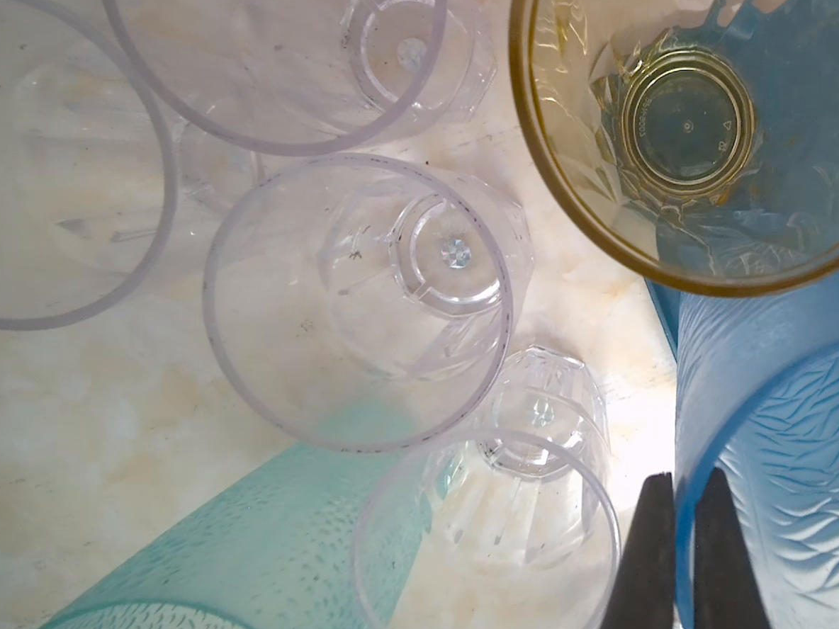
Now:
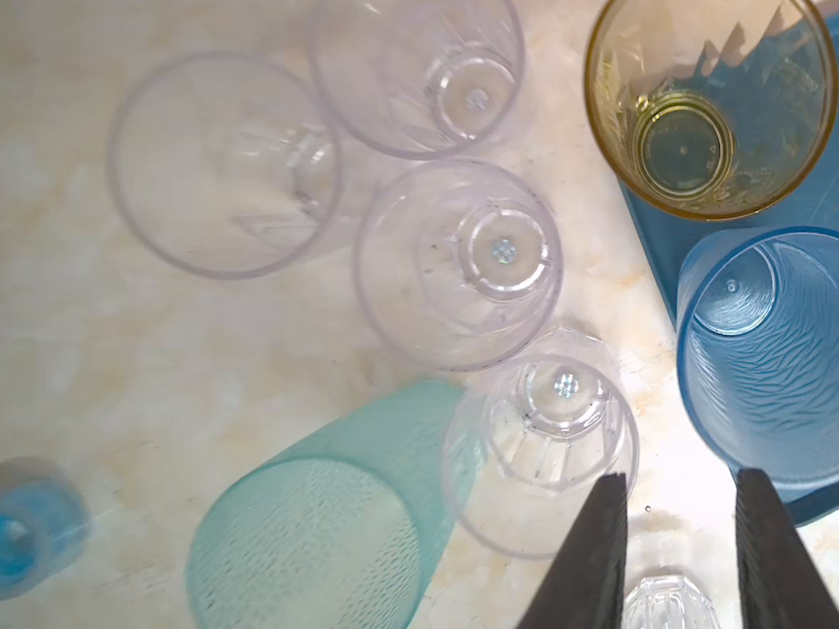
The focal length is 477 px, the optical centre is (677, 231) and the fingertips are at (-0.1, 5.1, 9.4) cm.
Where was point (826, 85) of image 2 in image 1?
out of view
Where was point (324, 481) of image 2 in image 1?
out of view
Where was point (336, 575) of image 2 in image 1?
out of view
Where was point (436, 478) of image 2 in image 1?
[346, 588]
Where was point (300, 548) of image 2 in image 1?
out of view
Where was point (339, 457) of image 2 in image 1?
[178, 601]
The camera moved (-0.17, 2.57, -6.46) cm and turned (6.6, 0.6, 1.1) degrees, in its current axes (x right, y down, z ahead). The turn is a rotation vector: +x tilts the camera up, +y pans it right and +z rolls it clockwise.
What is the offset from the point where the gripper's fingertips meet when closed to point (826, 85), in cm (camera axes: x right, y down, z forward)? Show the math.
In image 1: out of view, so can't triangulate
Depth by eye ≈ 15.7 cm
Right of the camera ≈ 4.9 cm
Down from the camera ≈ -4.5 cm
Offset = (right, down, depth) - fingertips = (4.9, -4.5, 15.7) - (-0.1, 5.1, 9.4) = (5.0, -9.6, 6.3) cm
Between the fingers? no
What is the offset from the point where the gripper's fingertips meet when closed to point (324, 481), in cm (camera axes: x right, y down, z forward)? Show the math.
In image 1: out of view, so can't triangulate
Depth by eye ≈ 17.2 cm
Right of the camera ≈ -12.8 cm
Down from the camera ≈ 8.5 cm
Offset = (right, down, depth) - fingertips = (-12.8, 8.5, 17.2) - (-0.1, 5.1, 9.4) = (-12.7, 3.4, 7.8) cm
Between the fingers? no
